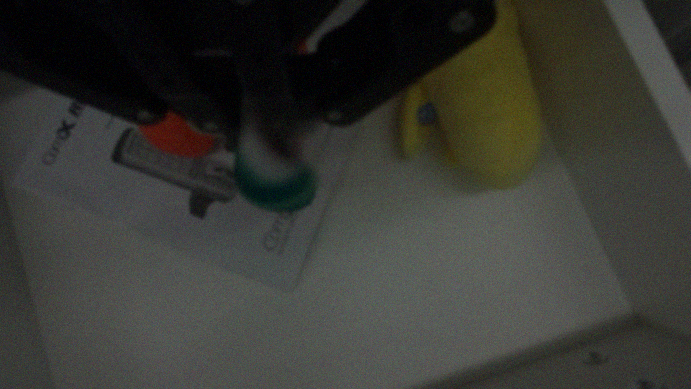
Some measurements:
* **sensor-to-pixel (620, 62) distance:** 17cm.
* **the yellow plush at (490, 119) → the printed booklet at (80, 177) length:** 27cm.
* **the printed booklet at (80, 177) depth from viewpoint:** 27cm.
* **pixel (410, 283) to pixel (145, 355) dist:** 18cm.
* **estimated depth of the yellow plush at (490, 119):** 19cm.
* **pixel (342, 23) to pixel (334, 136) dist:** 14cm.
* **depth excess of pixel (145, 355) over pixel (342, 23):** 14cm.
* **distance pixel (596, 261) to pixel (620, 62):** 12cm.
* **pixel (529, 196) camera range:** 24cm.
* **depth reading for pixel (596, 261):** 23cm.
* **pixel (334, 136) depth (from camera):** 26cm.
